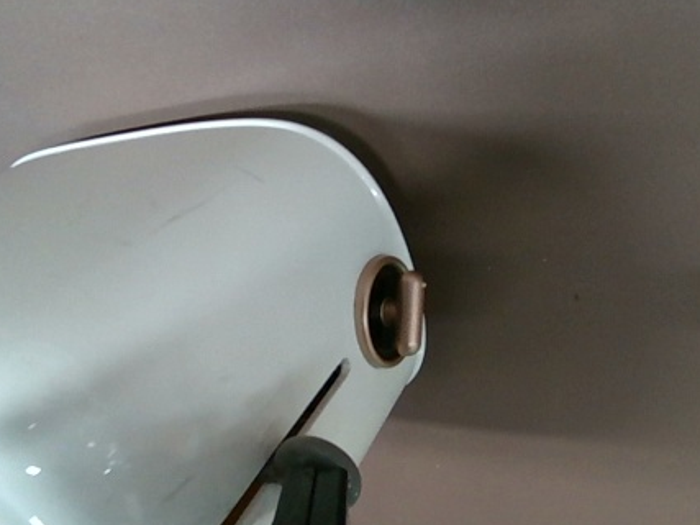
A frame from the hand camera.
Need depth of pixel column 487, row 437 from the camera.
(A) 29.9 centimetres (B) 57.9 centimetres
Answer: A
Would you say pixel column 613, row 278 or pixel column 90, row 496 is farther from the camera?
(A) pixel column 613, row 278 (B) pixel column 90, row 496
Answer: A
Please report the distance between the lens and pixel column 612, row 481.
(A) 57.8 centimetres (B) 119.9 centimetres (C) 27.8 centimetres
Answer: C
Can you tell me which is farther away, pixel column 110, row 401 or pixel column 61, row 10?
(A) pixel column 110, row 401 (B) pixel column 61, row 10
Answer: B
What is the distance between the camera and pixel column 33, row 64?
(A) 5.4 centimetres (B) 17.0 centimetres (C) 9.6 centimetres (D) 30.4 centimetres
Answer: D
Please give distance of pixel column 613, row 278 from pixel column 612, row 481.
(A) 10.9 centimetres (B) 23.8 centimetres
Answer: A
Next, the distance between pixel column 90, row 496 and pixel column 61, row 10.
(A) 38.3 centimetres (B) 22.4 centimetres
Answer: B
